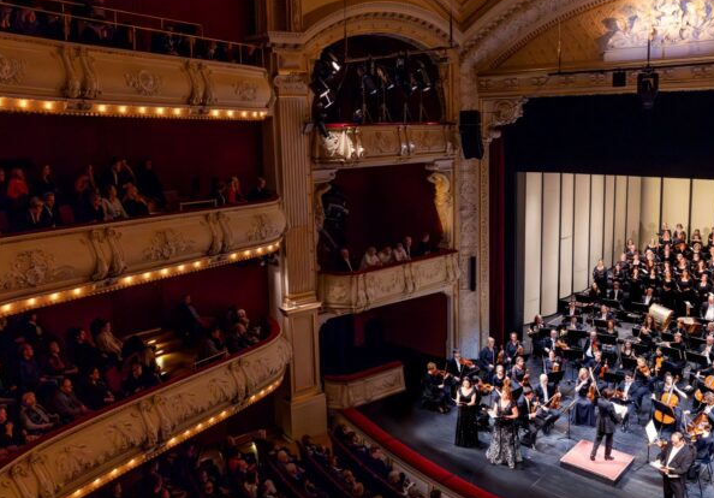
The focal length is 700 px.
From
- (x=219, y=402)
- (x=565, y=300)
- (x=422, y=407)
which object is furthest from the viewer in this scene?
(x=565, y=300)

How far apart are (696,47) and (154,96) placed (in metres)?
10.6

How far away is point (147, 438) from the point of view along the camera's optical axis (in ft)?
31.8

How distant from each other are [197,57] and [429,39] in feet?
20.6

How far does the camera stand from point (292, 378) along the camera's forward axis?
13.8 meters

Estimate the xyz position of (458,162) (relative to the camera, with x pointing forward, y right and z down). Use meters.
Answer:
(17.09, 2.45, -2.10)

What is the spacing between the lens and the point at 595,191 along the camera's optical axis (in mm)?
21816

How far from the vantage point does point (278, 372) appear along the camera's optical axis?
12436 millimetres

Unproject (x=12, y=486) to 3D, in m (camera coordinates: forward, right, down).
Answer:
(7.67, -3.85, 2.65)

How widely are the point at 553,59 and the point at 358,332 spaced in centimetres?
793

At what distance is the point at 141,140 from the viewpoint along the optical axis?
12.0 m

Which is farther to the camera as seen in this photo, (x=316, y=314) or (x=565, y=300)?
(x=565, y=300)

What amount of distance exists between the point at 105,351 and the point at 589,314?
13.0m

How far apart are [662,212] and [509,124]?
26.5 ft

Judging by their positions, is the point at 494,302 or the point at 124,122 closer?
the point at 124,122

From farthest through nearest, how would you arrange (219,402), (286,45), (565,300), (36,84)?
1. (565,300)
2. (286,45)
3. (219,402)
4. (36,84)

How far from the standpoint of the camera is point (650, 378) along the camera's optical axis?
13402 millimetres

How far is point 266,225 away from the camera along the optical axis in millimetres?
12361

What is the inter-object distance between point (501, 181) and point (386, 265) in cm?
437

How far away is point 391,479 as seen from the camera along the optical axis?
38.9 feet

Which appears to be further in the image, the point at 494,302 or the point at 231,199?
the point at 494,302

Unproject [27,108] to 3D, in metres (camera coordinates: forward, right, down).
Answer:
(8.86, -4.29, -1.82)

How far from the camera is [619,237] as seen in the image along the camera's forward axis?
23099mm
